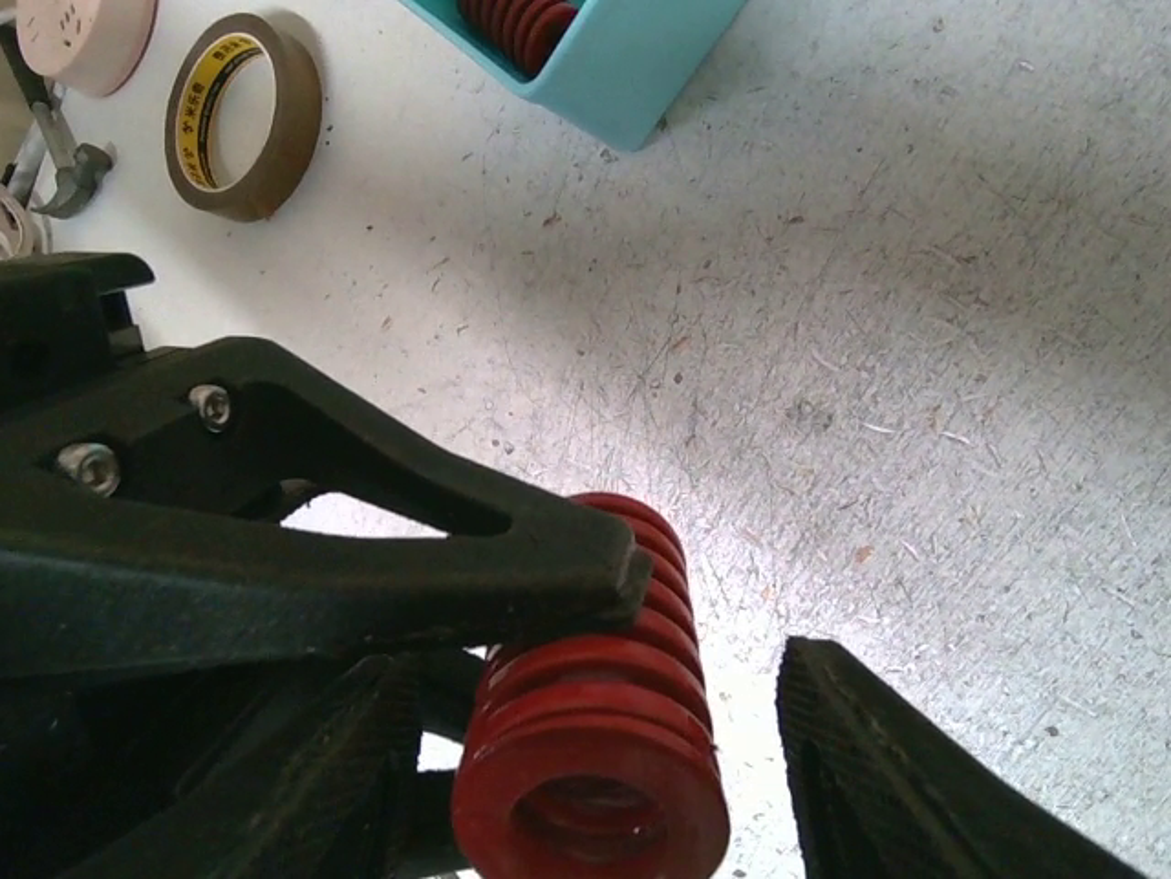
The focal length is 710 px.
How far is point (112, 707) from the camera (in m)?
0.100
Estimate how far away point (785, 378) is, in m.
0.237
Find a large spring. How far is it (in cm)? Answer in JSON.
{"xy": [590, 733], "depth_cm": 6.9}
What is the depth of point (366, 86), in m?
0.331
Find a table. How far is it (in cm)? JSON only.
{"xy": [879, 330], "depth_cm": 22.3}
